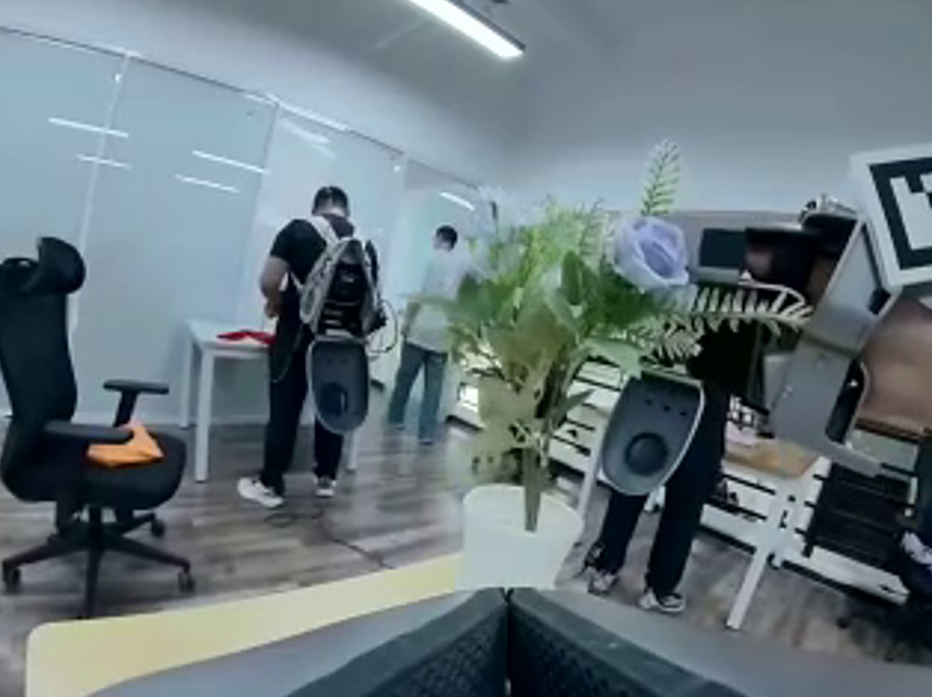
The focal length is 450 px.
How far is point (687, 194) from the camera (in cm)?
333.1
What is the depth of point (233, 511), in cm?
200.7
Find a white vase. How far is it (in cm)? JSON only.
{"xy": [497, 550], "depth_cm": 27.2}
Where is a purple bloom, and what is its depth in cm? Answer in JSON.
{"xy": [651, 250], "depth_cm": 21.4}
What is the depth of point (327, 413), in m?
2.17
